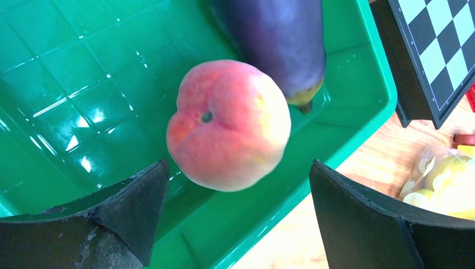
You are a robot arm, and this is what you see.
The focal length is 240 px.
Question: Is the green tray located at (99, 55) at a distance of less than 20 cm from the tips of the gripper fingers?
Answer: yes

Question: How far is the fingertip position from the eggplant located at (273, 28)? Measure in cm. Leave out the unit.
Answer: 8.6

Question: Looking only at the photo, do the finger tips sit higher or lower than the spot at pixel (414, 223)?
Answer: higher

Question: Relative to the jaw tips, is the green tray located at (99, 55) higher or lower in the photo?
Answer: higher

